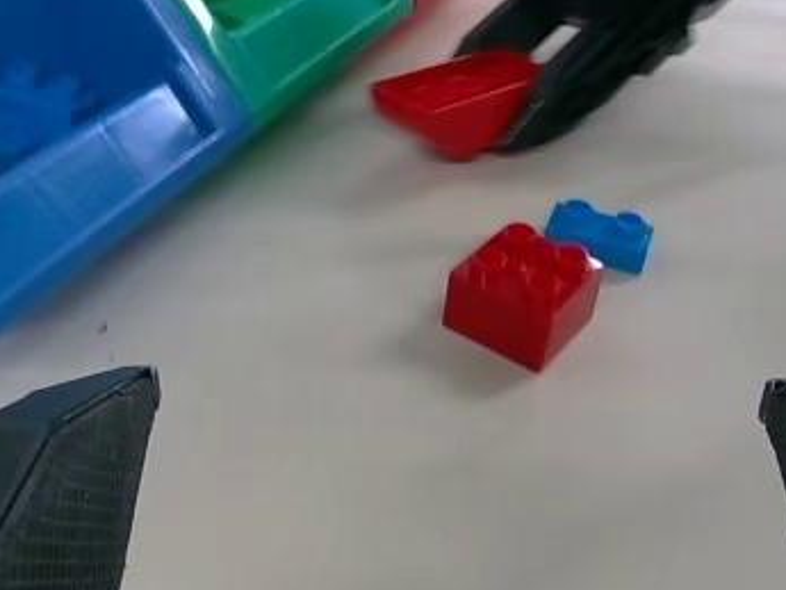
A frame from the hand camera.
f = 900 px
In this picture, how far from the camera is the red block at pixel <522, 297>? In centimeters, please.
about 23 cm
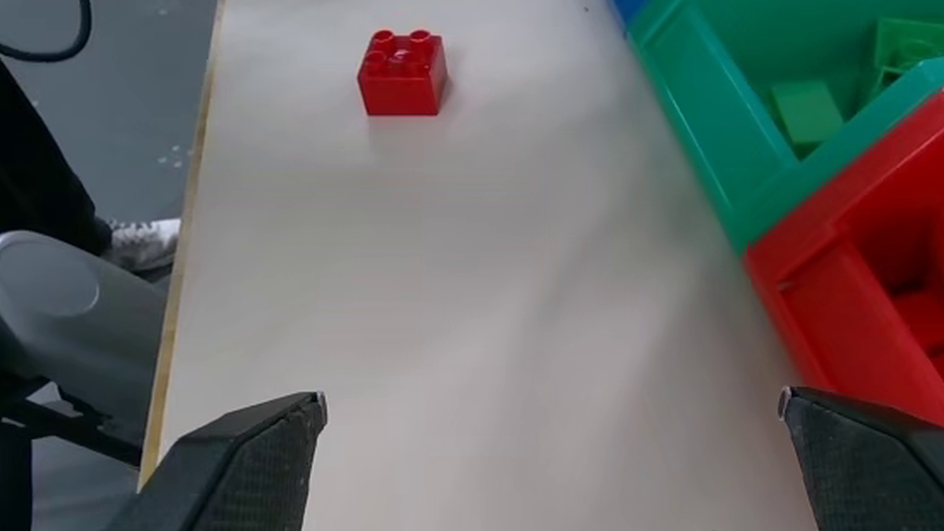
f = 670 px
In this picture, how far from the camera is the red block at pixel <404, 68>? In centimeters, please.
about 28 cm
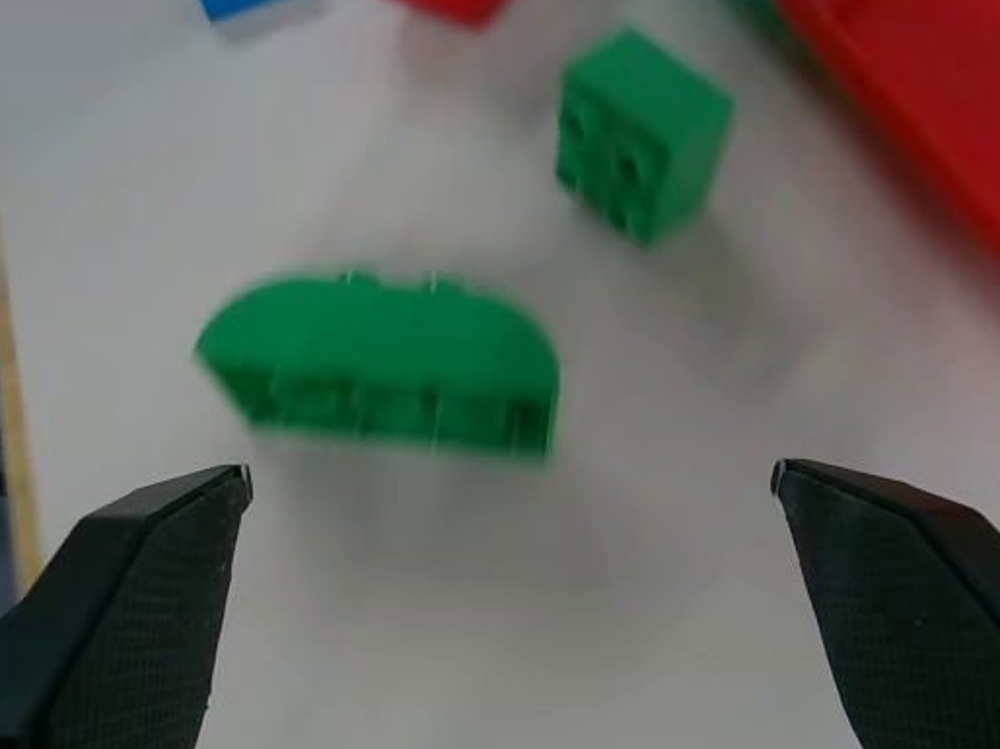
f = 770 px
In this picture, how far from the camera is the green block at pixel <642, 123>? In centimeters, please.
about 16 cm
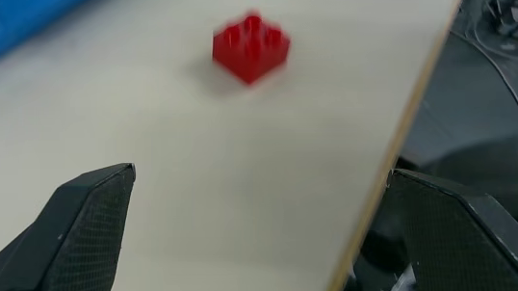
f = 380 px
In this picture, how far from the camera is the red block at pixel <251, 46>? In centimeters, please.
about 20 cm
